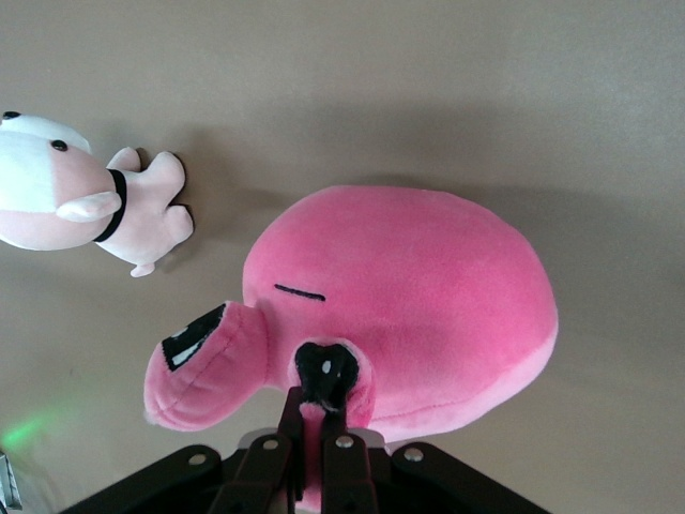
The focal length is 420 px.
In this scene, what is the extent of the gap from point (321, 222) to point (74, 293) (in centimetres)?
54.1

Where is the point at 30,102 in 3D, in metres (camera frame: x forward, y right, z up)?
(0.504, -0.387, 0.192)

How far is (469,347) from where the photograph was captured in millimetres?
187

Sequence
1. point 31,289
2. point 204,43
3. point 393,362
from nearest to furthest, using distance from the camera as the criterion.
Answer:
1. point 393,362
2. point 204,43
3. point 31,289

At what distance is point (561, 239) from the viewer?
1.030 ft

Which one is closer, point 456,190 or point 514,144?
point 514,144

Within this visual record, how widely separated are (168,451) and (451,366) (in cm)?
59.5

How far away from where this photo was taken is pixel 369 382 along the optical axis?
152mm

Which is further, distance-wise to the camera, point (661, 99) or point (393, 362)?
point (661, 99)

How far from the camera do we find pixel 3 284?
66.4 centimetres

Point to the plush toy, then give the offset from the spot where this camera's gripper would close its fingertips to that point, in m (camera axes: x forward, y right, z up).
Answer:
[412,311], offset (0.021, 0.041, 0.036)

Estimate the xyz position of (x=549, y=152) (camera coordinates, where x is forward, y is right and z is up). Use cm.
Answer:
(29.9, 14.8, 7.7)

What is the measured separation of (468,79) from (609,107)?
97mm

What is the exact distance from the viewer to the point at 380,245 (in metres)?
0.202

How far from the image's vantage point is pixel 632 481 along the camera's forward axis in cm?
35.0

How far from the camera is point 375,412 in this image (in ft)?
0.591

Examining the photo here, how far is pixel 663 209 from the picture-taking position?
282 millimetres

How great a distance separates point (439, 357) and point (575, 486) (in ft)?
0.989
